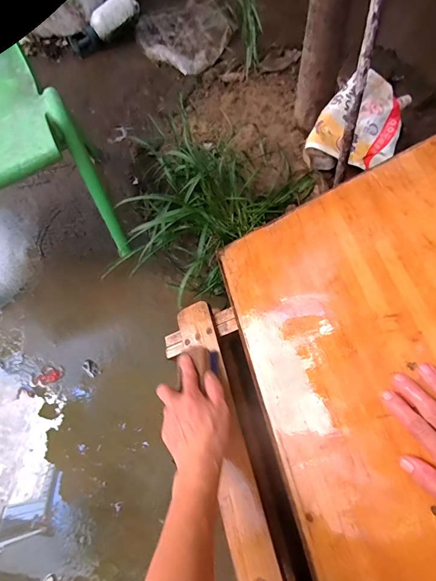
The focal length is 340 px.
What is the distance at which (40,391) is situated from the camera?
56.4 cm

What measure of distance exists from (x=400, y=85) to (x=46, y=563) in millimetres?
1129

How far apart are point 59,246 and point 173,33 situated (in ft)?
2.362

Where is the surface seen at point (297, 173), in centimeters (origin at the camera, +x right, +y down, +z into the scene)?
(15.4, -22.6, 69.7)

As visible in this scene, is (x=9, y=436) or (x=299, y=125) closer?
(x=9, y=436)

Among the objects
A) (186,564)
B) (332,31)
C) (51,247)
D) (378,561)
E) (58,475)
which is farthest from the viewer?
(51,247)

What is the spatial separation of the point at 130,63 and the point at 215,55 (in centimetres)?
22.8

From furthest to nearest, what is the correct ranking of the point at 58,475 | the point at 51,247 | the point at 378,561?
the point at 51,247, the point at 58,475, the point at 378,561

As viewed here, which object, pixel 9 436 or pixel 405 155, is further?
pixel 9 436

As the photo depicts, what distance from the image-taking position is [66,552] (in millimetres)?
455

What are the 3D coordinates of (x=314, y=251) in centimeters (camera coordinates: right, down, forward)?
(13.4, -5.2, 48.8)

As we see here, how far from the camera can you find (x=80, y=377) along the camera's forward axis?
0.571 m

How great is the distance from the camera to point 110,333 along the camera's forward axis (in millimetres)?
604

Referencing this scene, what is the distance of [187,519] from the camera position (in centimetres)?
29.8

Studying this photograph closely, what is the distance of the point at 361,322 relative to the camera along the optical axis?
16.89 inches

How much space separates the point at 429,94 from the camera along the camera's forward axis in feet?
2.584

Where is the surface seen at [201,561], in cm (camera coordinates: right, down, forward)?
(-1.4, 23.0, 27.4)

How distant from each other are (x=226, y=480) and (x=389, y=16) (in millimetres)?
1804

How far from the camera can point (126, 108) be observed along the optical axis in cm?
87.9

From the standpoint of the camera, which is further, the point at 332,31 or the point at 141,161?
the point at 141,161

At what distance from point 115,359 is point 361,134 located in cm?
60.3

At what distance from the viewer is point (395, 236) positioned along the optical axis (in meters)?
0.444

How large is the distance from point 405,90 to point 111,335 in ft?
2.711
